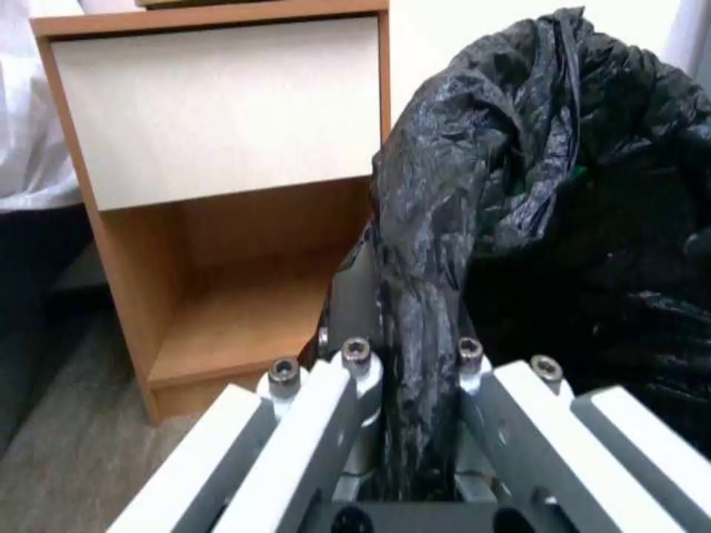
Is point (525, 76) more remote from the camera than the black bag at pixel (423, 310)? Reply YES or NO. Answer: YES
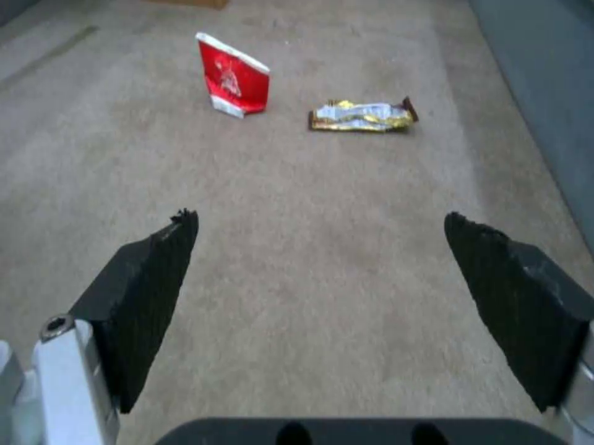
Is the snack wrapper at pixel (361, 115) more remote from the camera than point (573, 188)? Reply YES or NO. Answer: YES
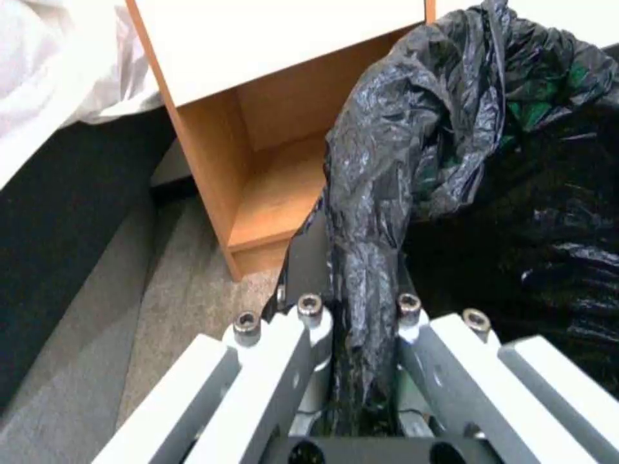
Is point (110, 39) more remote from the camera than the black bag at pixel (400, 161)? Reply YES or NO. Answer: YES
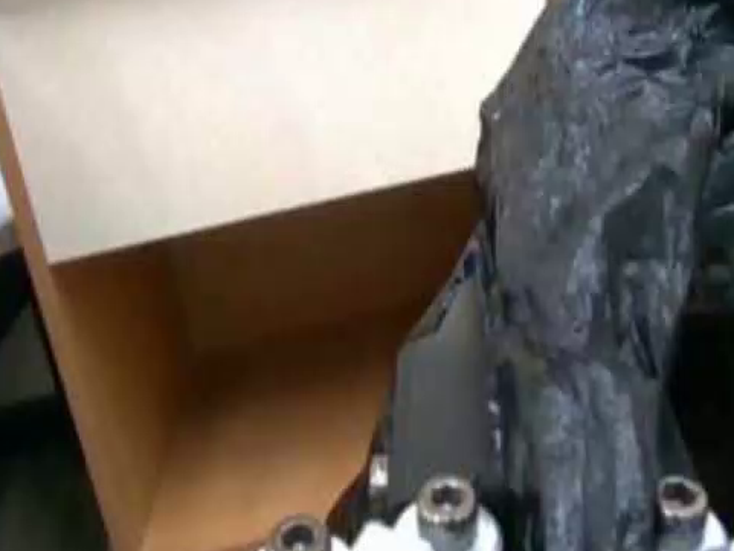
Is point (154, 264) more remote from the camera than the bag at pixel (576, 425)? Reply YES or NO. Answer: YES
